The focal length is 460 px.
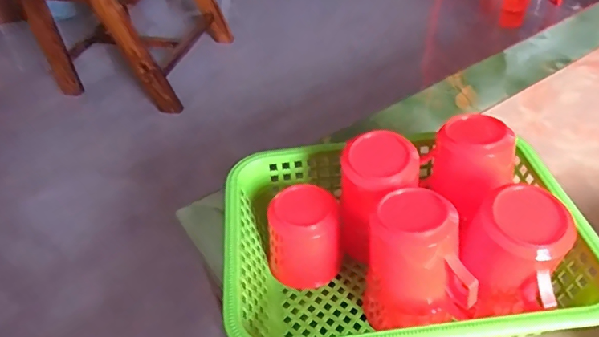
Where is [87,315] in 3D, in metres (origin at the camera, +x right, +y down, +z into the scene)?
(-0.469, 0.326, 1.019)

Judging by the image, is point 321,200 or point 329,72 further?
point 329,72

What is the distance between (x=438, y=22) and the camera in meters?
2.211

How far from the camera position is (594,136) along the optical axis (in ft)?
1.900

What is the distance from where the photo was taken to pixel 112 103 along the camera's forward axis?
62.71 inches

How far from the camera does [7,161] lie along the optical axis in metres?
1.442

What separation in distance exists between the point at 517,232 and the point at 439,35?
2.053m

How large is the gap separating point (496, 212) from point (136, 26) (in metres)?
2.631

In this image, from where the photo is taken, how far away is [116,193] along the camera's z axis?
138.9cm

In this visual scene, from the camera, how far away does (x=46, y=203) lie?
1.399 meters

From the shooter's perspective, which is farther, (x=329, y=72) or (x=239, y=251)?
(x=329, y=72)

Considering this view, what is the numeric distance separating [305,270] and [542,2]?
8.541 feet

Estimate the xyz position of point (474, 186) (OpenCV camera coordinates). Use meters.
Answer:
(0.153, 0.016, 0.402)

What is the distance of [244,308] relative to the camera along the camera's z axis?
0.359 meters

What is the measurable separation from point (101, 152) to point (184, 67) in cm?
39.7

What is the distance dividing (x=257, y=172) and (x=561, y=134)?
1.293 feet

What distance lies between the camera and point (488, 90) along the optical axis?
66.6cm

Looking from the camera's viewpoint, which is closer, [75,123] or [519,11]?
[75,123]

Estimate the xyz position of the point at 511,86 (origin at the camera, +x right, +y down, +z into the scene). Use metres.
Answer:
(0.307, -0.120, 0.670)

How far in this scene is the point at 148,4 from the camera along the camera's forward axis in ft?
8.418

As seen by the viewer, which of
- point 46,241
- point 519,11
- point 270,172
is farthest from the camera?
point 519,11

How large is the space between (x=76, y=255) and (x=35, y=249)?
0.126 meters

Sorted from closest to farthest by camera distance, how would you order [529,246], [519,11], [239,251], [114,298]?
[529,246], [239,251], [114,298], [519,11]
